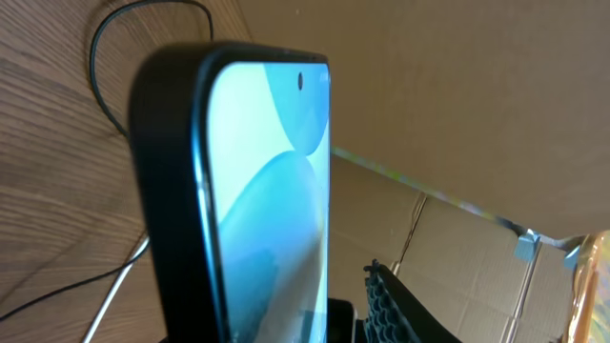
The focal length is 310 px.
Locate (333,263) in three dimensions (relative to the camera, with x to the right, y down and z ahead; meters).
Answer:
(0.076, 0.257, 0.870)

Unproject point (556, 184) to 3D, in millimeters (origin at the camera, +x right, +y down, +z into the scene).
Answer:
(455, 23, 558)

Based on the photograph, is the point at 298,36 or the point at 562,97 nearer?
the point at 562,97

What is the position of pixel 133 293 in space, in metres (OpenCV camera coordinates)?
(-0.308, 0.218, 0.550)

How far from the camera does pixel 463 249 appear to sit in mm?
854

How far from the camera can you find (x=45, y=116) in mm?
303

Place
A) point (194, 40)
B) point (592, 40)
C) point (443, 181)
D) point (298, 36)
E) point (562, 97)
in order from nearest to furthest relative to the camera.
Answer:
point (592, 40) < point (562, 97) < point (194, 40) < point (298, 36) < point (443, 181)

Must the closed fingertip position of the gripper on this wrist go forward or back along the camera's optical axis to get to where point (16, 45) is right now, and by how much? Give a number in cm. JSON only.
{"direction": "forward", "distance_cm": 16.7}

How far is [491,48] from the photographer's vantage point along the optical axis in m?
0.37

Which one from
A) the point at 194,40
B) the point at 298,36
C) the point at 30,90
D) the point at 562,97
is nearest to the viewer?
the point at 30,90

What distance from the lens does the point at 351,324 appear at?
199 millimetres

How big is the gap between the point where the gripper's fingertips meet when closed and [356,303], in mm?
819

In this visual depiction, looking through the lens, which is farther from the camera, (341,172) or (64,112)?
(341,172)

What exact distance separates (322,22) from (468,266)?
0.74 m

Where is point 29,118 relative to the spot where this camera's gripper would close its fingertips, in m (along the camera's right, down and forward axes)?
(-0.262, -0.084, 0.196)

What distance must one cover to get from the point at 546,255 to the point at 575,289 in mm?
98

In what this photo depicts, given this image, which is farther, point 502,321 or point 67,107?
point 502,321

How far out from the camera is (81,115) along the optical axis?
33.6 centimetres

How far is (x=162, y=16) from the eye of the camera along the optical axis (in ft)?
1.25

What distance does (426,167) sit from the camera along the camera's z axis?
74.4 centimetres

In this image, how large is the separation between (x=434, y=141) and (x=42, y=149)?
2.007ft

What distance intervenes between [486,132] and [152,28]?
0.52 metres

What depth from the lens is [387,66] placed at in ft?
1.58

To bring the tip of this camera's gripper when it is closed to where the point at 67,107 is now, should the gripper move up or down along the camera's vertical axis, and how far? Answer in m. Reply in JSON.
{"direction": "up", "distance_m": 0.101}

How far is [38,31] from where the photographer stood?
0.27 meters

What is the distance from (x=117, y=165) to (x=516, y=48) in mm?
510

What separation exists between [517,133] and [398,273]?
1.653 ft
